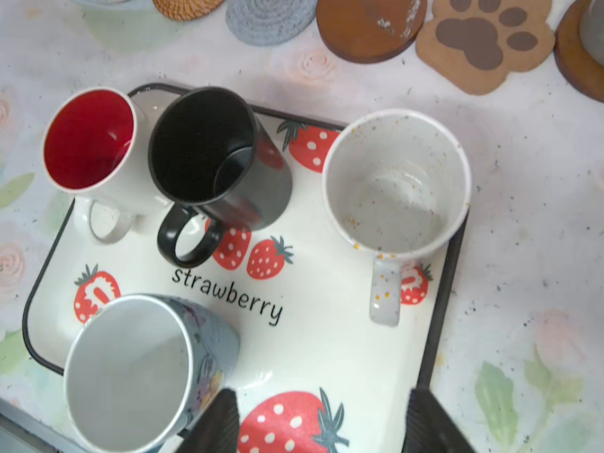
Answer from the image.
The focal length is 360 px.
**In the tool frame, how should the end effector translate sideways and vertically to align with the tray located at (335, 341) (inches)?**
Right by 0.5 inches; down by 5.3 inches.

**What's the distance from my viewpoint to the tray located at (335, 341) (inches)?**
About 11.4 inches.

